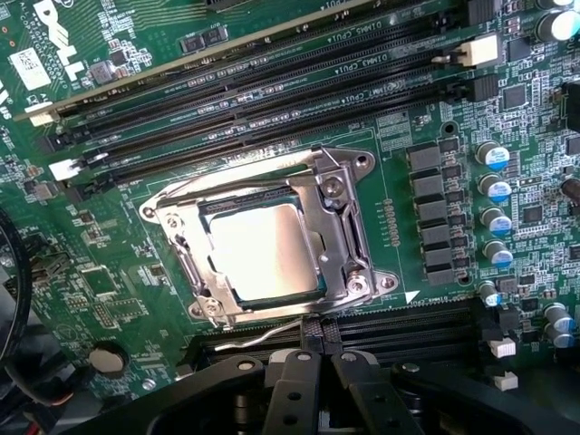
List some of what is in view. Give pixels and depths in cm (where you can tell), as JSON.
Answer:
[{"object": "motherboard", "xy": [118, 271], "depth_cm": 17.6}, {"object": "thin lever wire", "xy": [261, 339]}, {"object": "cpu", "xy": [263, 250], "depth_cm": 15.1}]

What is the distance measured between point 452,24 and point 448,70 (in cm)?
1.8

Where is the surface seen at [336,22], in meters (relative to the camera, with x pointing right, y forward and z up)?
(0.015, 0.114, 0.064)

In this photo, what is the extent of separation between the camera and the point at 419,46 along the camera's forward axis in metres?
0.114

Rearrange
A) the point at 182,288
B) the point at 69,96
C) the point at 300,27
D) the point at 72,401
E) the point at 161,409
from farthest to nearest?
the point at 72,401 > the point at 182,288 > the point at 69,96 > the point at 300,27 > the point at 161,409

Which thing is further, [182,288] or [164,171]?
[182,288]

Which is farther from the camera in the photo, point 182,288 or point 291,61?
point 182,288

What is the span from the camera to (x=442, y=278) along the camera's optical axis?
0.482ft

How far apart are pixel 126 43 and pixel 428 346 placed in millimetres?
180

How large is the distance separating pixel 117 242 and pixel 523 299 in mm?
186

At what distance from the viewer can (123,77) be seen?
133 millimetres

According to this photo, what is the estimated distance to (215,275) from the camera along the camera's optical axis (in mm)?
161

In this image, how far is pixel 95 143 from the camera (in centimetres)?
14.4

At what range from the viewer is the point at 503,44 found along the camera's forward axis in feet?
0.373

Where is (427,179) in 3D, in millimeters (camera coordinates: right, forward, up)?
(50, 129, 15)

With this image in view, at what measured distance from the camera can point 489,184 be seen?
0.417 ft

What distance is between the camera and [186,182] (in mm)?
148

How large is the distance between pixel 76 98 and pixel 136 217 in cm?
6.2
